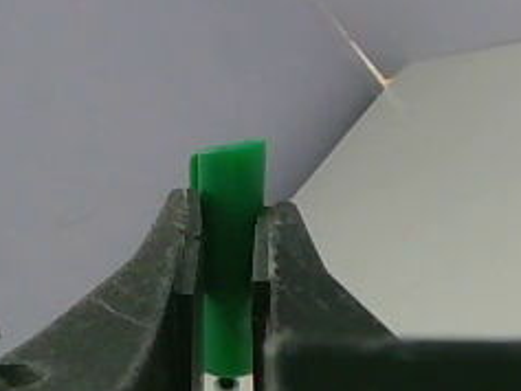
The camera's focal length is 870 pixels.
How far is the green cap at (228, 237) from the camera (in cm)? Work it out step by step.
Actual size ≈ 3.8 cm
Endpoints: (228, 146), (228, 376)
Apparent size = 376 - 146 = 230 px
Depth = focal length × actual size / apparent size = 870 × 3.8 / 230 = 14.4 cm
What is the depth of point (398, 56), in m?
0.99
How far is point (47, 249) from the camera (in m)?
0.83
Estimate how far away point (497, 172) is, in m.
0.69
